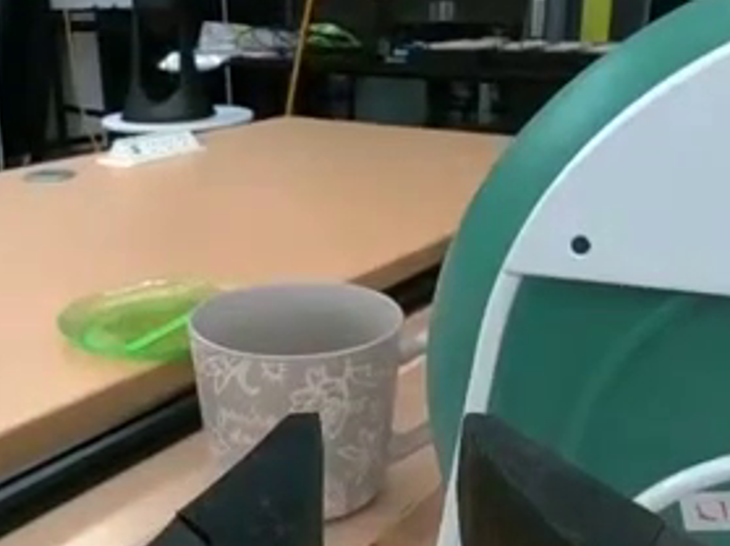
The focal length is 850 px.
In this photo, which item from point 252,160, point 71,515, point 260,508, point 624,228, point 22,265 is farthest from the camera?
point 252,160

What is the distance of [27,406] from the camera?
1.717 feet

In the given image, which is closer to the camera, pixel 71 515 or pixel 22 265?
pixel 71 515

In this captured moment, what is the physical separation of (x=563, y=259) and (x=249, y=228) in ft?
2.43

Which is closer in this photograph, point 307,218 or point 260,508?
point 260,508

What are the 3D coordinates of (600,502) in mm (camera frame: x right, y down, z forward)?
(22, 22, 80)

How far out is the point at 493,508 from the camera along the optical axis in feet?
0.30

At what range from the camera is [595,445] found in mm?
196

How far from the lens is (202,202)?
103.1cm

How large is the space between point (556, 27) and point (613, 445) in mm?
2689

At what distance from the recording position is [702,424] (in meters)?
0.19

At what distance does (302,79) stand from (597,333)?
249.5 centimetres

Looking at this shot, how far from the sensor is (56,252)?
855 mm

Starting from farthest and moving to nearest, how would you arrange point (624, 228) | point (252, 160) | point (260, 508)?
1. point (252, 160)
2. point (624, 228)
3. point (260, 508)

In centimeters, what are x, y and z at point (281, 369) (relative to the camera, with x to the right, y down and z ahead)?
(-3.7, 4.2, 36.2)

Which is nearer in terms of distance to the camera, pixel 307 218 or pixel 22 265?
pixel 22 265

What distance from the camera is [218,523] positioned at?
0.07 metres

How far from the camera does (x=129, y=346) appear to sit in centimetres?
60.1

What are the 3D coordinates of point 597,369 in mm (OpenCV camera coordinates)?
(51, 22, 190)

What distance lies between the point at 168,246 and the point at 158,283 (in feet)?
0.42

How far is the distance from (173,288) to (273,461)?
648 mm

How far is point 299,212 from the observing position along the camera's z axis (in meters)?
0.97
